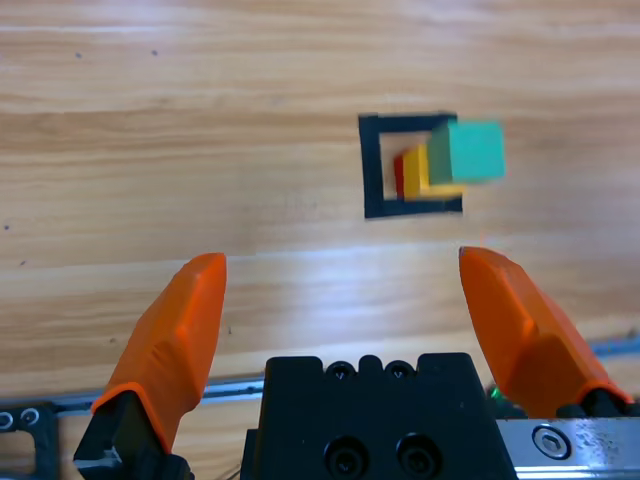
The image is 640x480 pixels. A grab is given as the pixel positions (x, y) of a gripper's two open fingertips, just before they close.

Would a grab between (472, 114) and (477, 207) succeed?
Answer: Yes

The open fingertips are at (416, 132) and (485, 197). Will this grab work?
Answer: Yes

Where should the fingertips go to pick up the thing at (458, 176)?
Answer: [[453, 212], [455, 109]]

